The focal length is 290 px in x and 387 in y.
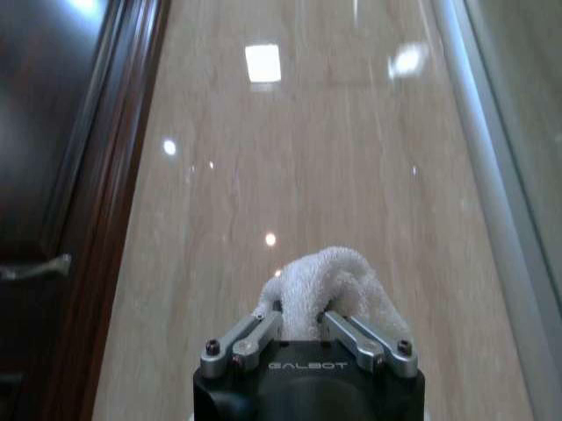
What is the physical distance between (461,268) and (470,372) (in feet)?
0.297

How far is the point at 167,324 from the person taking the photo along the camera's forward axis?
1.143 feet

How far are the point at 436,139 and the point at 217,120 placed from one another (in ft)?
1.084

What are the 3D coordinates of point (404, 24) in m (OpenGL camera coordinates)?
(0.207, 0.247, -0.490)

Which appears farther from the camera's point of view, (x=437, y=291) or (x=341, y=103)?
(x=341, y=103)

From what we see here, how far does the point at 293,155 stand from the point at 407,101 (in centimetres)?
18.9

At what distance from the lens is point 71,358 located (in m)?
0.316

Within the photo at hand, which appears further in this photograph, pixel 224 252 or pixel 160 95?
pixel 160 95

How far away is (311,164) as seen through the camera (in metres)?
0.412

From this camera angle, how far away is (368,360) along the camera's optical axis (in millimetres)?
133

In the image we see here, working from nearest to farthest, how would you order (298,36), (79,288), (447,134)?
(79,288)
(447,134)
(298,36)

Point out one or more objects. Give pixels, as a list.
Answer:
- towel [327, 279]

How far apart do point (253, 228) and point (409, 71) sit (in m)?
0.315

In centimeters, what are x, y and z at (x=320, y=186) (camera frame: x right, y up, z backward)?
(5.0, 3.0, -40.0)

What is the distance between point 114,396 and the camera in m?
0.326

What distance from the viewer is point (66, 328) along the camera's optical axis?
32.3 centimetres

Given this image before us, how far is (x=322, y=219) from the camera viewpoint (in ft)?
1.258

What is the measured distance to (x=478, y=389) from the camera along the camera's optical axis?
0.308m
